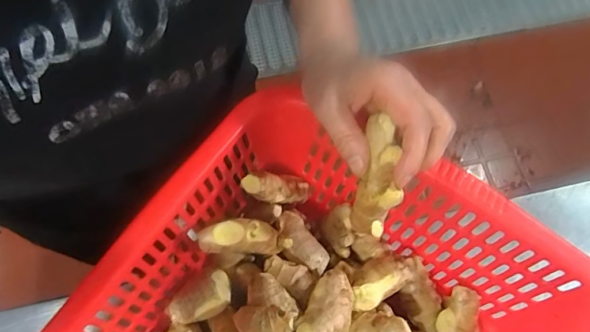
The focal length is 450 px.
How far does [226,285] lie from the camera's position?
37.0cm

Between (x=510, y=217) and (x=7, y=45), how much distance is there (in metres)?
0.328

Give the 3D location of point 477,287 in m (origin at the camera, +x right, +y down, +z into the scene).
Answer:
(0.158, 0.105, 0.397)

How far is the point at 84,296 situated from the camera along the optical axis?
0.949 feet

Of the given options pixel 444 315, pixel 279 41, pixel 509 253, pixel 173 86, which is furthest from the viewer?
pixel 279 41

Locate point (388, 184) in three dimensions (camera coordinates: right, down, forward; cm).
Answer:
(6.0, 1.2, 29.3)

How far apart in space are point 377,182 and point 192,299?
0.173m

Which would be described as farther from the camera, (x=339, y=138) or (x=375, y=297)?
(x=375, y=297)

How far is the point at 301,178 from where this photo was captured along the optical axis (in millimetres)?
425

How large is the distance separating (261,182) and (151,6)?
17.7cm

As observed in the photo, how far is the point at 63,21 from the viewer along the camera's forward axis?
22.7cm

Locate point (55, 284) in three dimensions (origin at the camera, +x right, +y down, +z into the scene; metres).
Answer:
(-0.660, 0.327, 1.219)

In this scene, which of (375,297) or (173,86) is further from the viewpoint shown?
(375,297)

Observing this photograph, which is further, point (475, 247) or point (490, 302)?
point (490, 302)

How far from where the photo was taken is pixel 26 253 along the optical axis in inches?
48.33

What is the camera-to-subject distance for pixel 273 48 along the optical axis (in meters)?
0.546

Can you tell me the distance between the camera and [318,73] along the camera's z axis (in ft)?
1.047

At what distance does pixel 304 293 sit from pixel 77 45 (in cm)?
25.2

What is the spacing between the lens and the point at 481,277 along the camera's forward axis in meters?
0.384

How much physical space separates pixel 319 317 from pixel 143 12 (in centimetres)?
24.2

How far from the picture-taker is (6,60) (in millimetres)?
221

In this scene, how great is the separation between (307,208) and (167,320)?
165mm

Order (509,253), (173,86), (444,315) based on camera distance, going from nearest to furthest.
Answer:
(173,86) < (509,253) < (444,315)
